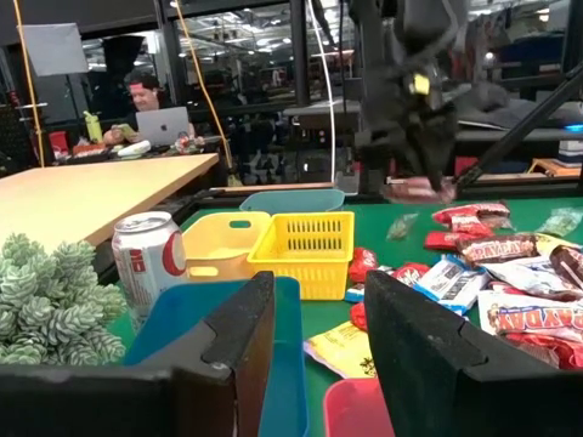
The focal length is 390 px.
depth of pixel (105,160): 2.129 m
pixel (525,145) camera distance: 0.939 m
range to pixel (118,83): 3.395 m
